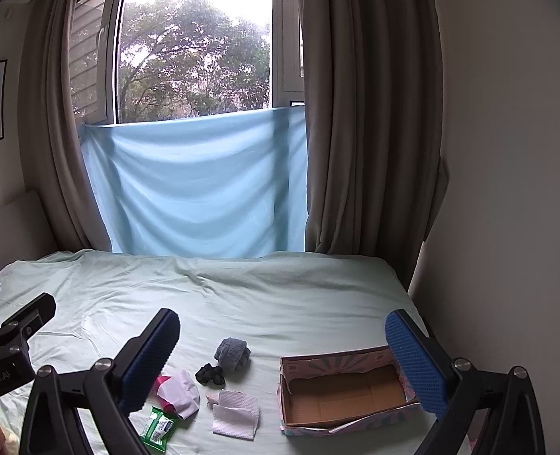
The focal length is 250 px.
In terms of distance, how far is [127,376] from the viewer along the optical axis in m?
0.061

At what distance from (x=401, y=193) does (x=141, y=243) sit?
4.575ft

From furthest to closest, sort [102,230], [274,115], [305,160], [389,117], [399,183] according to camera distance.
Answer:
[102,230], [305,160], [274,115], [399,183], [389,117]

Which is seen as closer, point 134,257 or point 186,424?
point 186,424

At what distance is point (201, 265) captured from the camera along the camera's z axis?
931 millimetres

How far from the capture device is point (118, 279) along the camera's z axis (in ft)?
2.917

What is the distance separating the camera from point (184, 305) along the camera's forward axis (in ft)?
2.576

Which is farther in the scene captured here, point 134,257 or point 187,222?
point 187,222

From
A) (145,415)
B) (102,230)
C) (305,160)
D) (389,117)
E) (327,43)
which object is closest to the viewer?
(145,415)

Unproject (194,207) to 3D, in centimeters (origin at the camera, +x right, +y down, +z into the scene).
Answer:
(-43.0, -10.3, 118.6)

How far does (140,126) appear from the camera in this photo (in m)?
1.004

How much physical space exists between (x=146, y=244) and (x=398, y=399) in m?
1.406

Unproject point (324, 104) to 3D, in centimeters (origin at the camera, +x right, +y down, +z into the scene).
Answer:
(15.1, -42.7, 76.4)

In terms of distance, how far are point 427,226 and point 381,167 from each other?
1.072 ft

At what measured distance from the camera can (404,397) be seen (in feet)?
1.441

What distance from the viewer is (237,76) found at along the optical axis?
0.957 metres

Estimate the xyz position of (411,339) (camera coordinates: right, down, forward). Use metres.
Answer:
(0.057, 0.048, 0.086)

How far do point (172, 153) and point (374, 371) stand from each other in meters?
1.199

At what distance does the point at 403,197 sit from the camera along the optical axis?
938mm

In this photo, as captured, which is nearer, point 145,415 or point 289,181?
point 145,415

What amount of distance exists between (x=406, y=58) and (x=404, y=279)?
98.3 cm

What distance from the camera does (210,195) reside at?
115.9 cm

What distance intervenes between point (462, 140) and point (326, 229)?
2.134 feet
